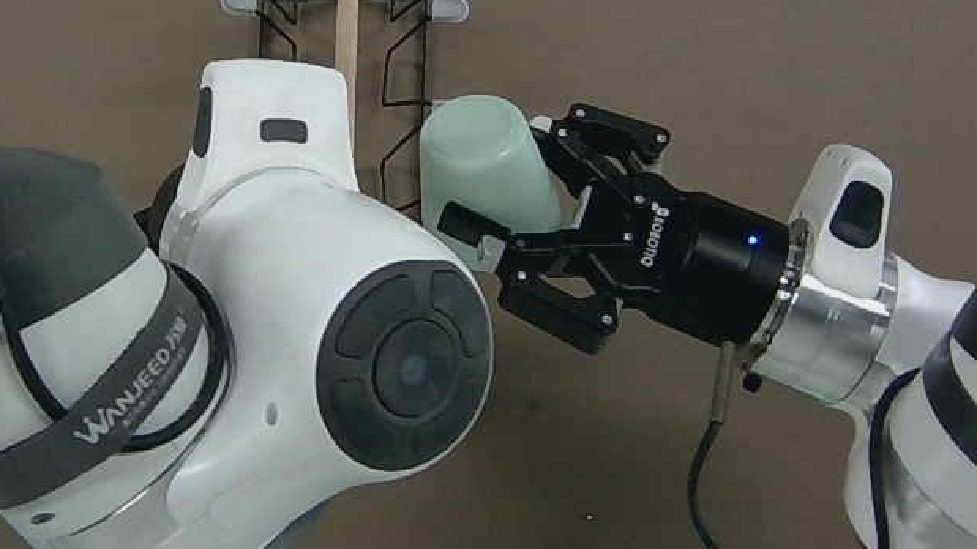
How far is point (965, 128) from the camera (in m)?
0.853
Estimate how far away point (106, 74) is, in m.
0.866
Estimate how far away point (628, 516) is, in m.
0.821
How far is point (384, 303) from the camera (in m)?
0.333
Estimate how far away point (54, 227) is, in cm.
33.8
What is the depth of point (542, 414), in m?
0.837
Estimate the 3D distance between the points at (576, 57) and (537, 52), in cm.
3.2
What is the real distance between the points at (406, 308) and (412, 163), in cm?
51.9
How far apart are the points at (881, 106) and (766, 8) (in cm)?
11.7
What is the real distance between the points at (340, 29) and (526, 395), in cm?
34.2
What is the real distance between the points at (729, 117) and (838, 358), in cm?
34.4
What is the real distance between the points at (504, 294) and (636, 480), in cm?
34.6
